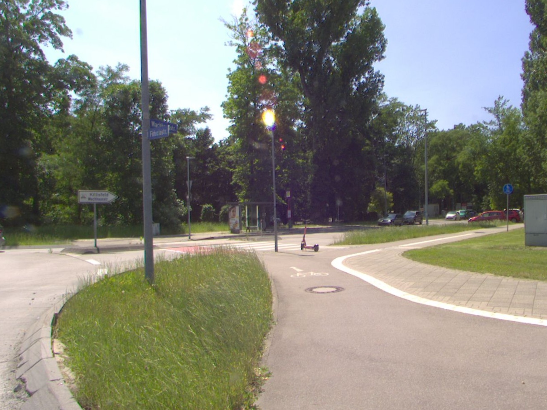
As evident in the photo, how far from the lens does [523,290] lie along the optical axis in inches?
283

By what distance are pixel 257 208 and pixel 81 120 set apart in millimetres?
17090

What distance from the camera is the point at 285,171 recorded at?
47.1 m

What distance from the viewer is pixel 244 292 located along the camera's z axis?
269 inches

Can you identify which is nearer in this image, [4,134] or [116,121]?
[4,134]

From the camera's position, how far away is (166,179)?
38551 mm

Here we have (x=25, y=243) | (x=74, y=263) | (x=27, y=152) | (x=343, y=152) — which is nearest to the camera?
(x=74, y=263)

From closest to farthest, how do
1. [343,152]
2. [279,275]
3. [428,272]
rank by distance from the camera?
1. [428,272]
2. [279,275]
3. [343,152]

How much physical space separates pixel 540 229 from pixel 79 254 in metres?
16.3

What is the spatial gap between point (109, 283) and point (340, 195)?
5125 centimetres

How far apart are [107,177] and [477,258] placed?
32886mm

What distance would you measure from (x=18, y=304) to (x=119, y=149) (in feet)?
97.5

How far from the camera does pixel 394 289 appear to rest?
8.10m

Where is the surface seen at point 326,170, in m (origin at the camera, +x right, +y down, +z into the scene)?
(6.21, -3.91, 51.52)

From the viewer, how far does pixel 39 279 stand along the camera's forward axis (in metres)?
10.7

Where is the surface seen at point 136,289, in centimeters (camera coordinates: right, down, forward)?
(-246, 146, 815)

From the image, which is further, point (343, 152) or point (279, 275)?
point (343, 152)

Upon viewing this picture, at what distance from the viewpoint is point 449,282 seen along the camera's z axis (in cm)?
836

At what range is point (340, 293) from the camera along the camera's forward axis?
7.80 metres

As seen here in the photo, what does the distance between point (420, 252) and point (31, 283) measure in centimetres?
1086

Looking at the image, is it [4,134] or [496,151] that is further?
[496,151]

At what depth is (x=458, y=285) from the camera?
26.3ft

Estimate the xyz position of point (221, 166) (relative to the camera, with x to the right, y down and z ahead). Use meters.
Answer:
(-6.70, -4.83, 59.44)
